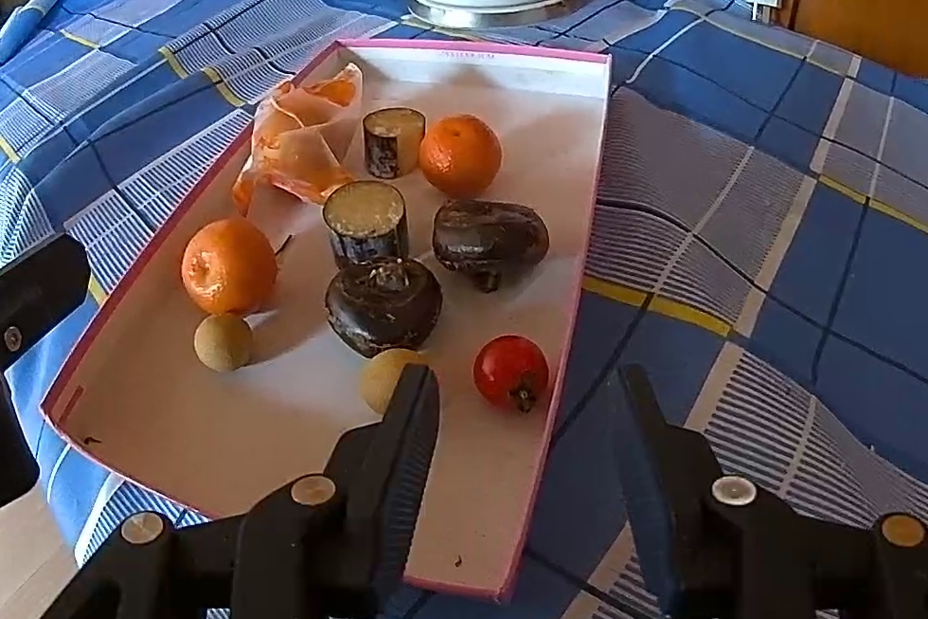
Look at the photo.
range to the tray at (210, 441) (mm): 187
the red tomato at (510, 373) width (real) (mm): 26
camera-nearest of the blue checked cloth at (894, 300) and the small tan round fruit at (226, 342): small tan round fruit
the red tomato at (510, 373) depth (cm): 18.9
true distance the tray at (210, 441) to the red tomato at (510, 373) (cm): 11.9
